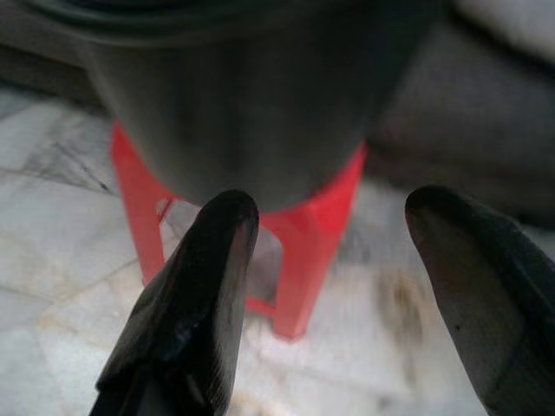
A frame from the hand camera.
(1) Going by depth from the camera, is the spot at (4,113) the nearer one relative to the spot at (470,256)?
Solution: No
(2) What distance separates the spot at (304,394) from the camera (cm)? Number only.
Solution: 64.3
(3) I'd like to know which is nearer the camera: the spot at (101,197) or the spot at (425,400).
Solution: spot at (425,400)
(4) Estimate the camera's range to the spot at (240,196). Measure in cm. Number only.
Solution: 9.0
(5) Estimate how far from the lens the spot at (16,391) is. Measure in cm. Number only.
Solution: 60.2
